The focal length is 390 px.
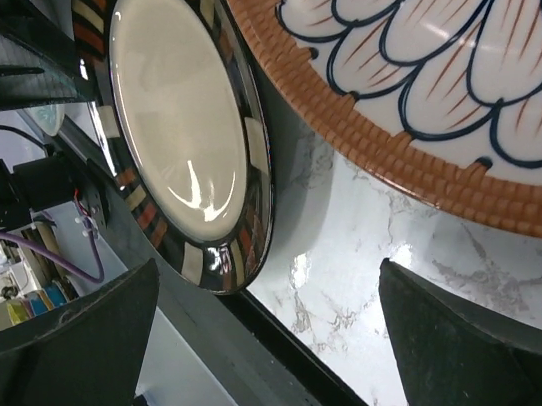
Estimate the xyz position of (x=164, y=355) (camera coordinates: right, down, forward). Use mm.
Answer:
(-138, 197, 498)

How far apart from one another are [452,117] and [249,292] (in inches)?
8.10

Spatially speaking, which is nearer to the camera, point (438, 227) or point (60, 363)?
point (60, 363)

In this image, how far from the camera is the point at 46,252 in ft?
1.379

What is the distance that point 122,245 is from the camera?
1.528 feet

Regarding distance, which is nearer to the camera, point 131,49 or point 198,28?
point 198,28

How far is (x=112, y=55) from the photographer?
0.278 metres

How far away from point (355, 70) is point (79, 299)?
0.103 meters

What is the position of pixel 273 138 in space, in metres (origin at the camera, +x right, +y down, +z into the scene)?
(0.001, -0.032, 0.198)

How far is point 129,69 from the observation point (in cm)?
27.9

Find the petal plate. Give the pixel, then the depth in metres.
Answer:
[435, 76], 0.107 metres

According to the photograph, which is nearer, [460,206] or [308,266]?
[460,206]

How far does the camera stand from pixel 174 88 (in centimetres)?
25.3

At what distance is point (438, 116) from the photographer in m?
0.106

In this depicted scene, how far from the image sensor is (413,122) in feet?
0.357

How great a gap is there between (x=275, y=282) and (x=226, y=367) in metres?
0.148

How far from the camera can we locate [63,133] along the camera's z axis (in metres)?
0.507
